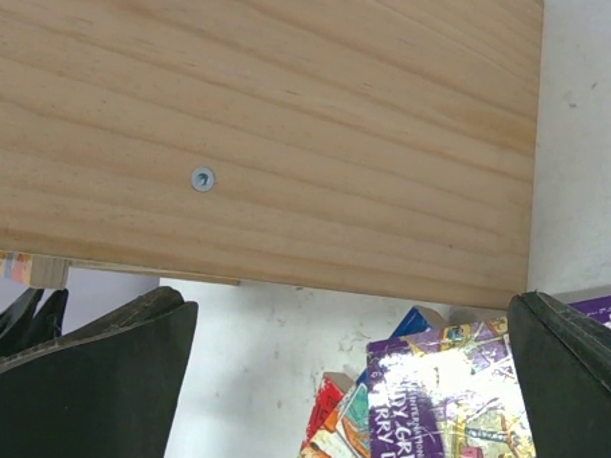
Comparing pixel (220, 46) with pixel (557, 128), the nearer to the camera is pixel (220, 46).
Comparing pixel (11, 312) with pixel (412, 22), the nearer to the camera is pixel (412, 22).
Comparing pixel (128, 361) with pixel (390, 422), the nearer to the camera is pixel (128, 361).
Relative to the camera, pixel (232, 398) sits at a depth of 0.635 meters.
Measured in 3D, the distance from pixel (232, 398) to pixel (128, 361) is 0.548 meters.
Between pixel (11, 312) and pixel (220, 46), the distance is 0.344 meters.
